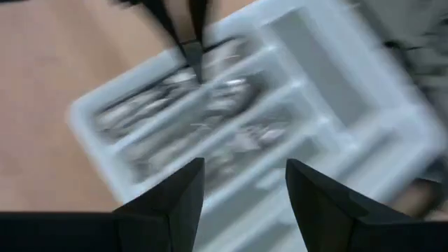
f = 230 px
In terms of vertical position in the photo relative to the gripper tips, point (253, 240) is further down.
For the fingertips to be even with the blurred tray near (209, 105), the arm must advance 18.8 centimetres.
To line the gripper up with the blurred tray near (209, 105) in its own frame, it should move 3.0 centimetres to the left and 2.1 centimetres down.
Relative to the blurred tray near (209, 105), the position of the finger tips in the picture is lower.
